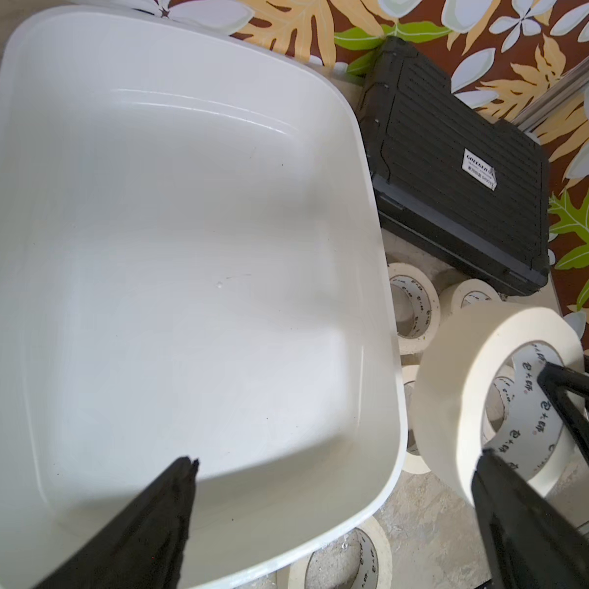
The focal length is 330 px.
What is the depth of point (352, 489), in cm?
31.9
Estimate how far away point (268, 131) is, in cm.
44.4
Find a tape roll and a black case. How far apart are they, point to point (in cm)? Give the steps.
Tape roll: pixel (484, 334), depth ≈ 17.7 cm
Black case: pixel (478, 226), depth ≈ 47.6 cm
Difference across the image ≈ 16.2 cm
Depth difference = 47.6 − 17.7 = 29.9 cm
Total distance = √(difference across the image² + depth difference²) = √(16.2² + 29.9²) = 34.0 cm
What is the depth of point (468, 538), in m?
0.432
